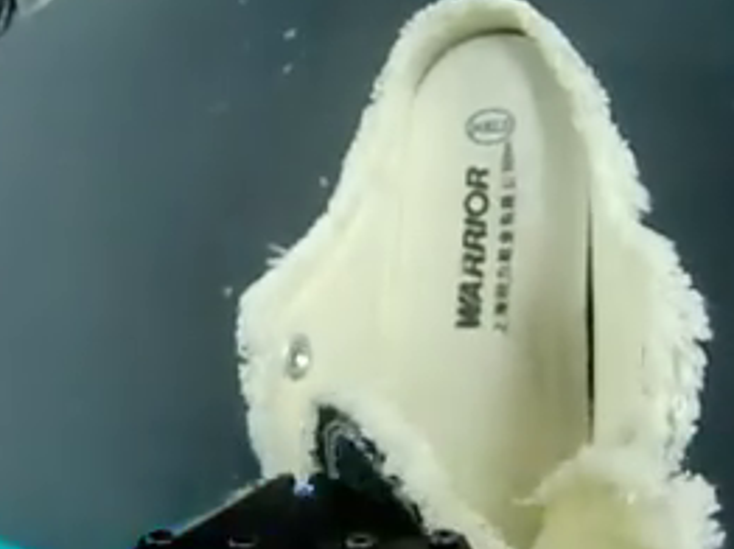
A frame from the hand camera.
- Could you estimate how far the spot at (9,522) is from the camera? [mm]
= 323
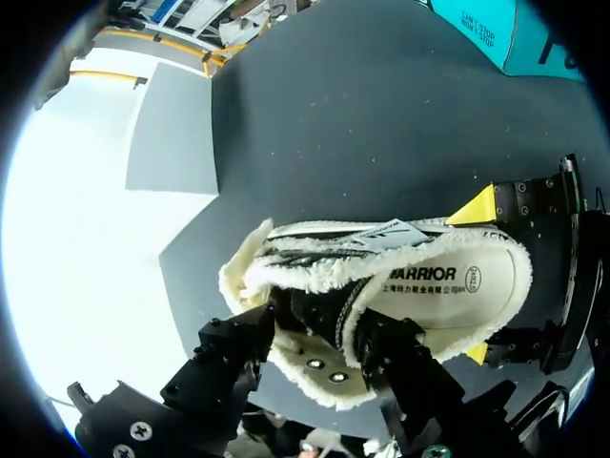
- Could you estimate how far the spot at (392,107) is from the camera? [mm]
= 142
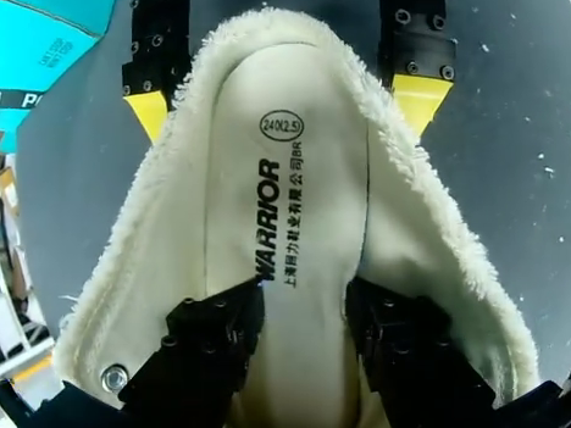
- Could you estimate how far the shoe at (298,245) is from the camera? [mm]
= 97
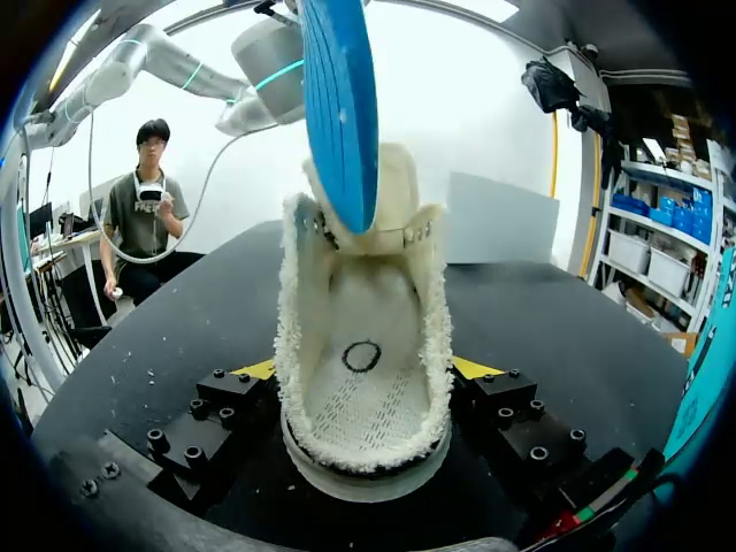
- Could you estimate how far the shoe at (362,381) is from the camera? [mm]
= 105
